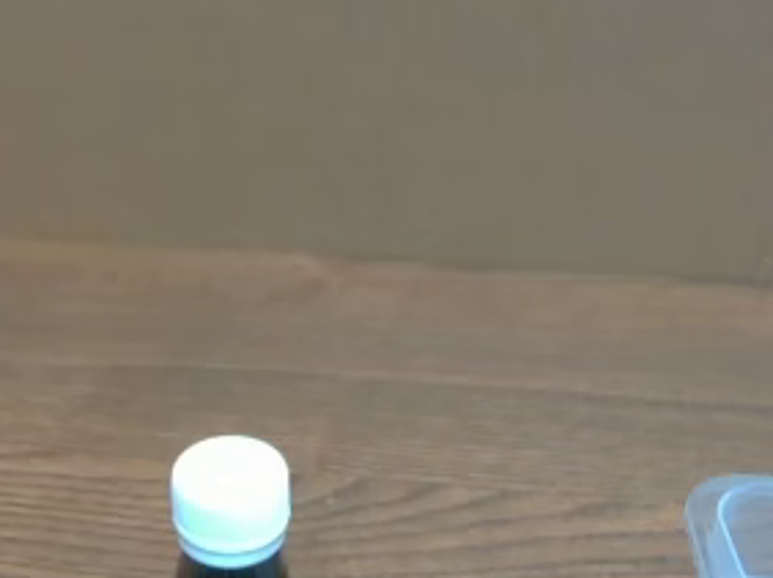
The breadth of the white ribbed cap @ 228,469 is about 29 mm.
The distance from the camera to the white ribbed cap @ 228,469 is 222 mm.
